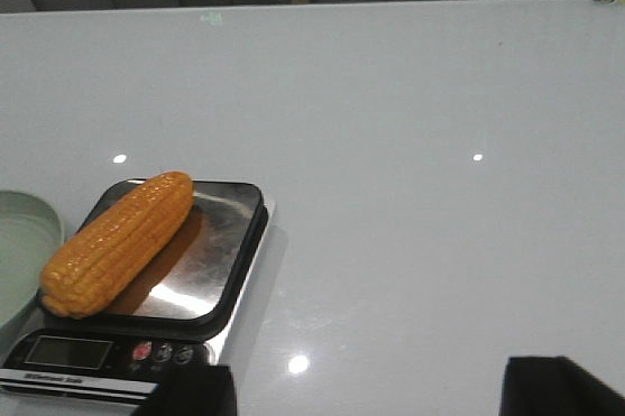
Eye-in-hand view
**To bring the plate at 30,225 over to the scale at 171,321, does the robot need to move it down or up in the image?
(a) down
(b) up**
a

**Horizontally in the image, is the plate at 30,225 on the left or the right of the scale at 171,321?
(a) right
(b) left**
b

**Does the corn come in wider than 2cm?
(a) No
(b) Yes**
b

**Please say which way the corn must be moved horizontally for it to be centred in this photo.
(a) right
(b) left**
a

